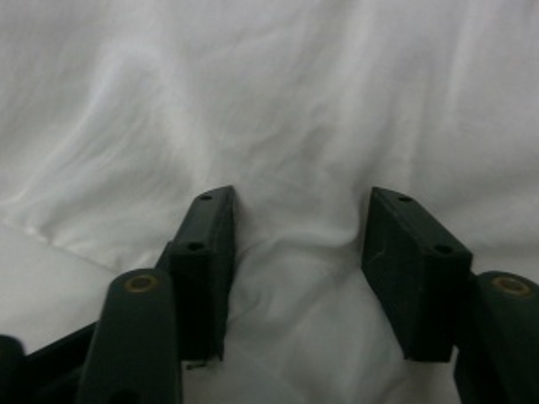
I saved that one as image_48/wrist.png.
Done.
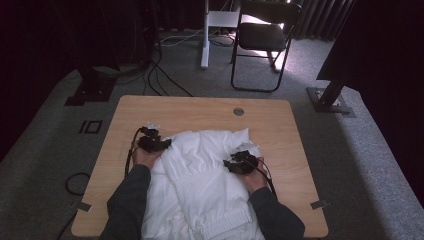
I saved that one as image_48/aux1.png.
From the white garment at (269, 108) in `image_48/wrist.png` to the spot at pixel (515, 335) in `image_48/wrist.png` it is 11.9 cm.
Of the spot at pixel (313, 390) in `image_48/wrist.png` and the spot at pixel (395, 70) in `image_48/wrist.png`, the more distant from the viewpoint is the spot at pixel (395, 70) in `image_48/wrist.png`.
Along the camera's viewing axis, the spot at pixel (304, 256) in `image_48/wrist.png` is 14.0 cm out.
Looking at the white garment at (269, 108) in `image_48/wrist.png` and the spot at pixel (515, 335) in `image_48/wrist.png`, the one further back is the white garment at (269, 108) in `image_48/wrist.png`.
